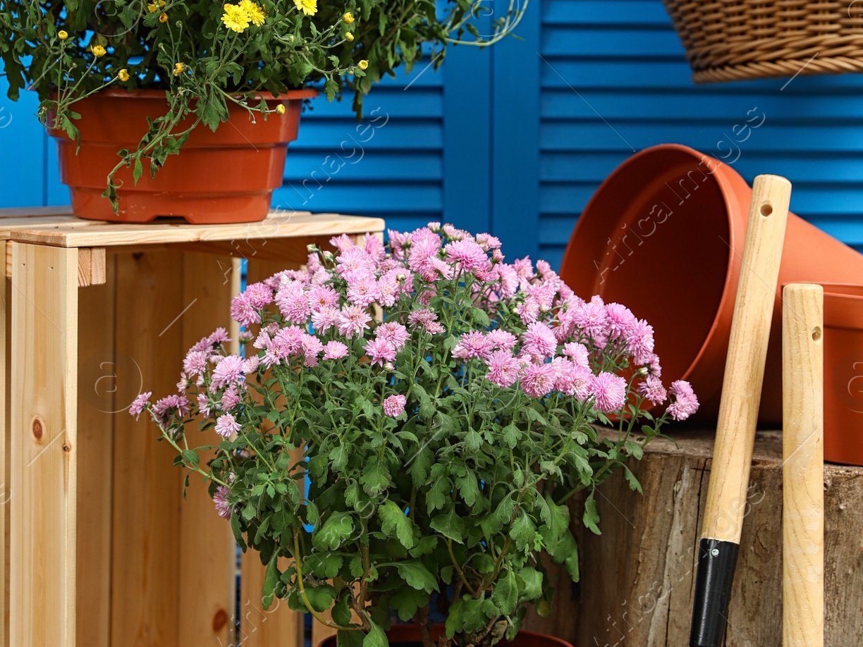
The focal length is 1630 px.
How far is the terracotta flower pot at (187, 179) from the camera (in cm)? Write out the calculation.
Endpoints: (54, 135), (296, 136)
Physical size ~ 32.9 cm
Size in the image = sqrt((296 - 54)**2 + (136 - 135)**2) = 242 px
Distance = focal length * physical size / size in the image = 1630 * 32.9 / 242 = 221.6 cm
